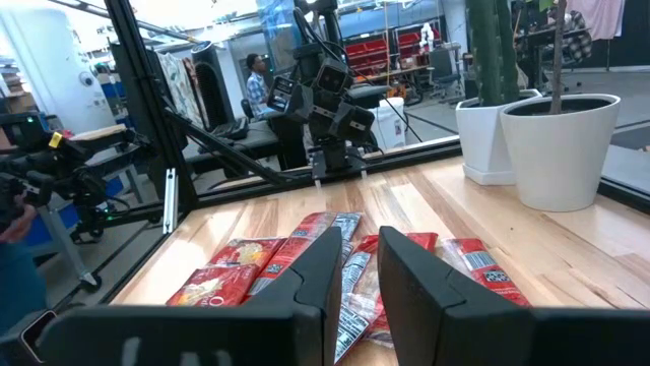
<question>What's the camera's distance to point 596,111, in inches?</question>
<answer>Somewhere near 15.0 inches.</answer>
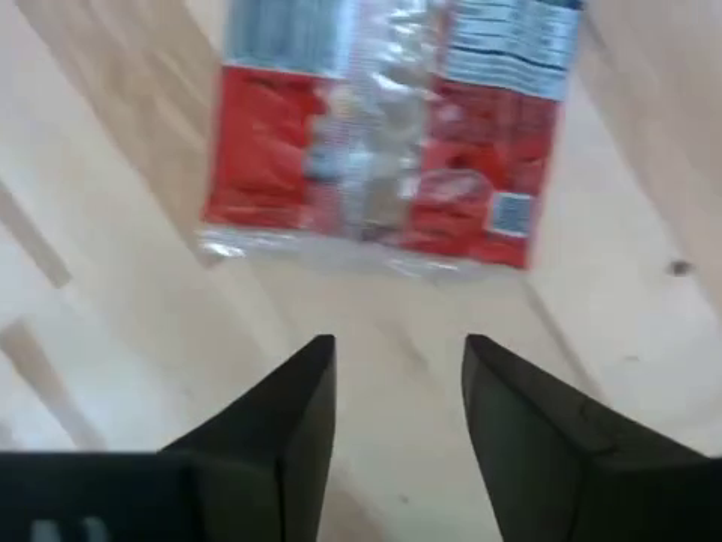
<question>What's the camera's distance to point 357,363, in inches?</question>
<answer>Somewhere near 6.3 inches.</answer>
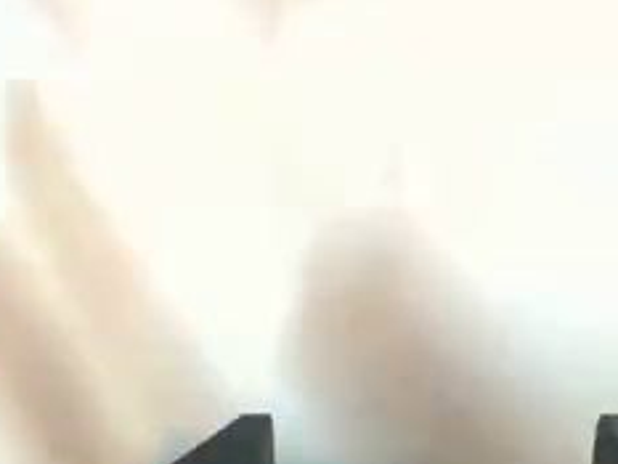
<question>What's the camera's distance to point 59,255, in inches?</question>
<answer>Somewhere near 9.9 inches.</answer>
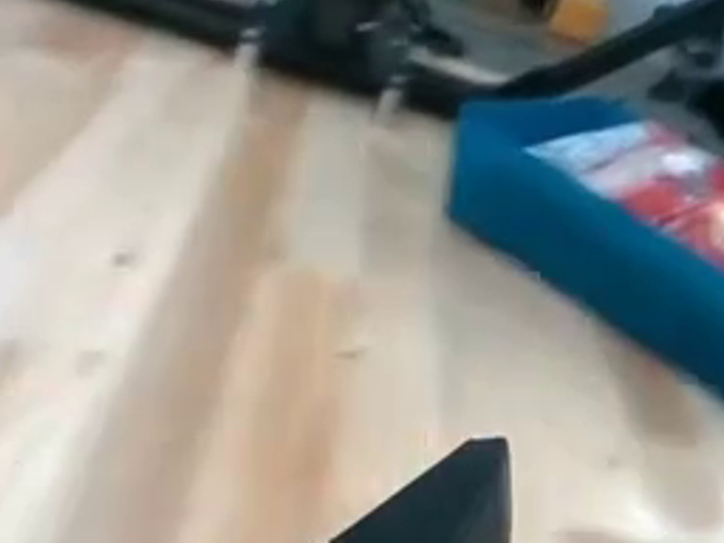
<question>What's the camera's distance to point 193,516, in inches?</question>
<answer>Somewhere near 11.5 inches.</answer>
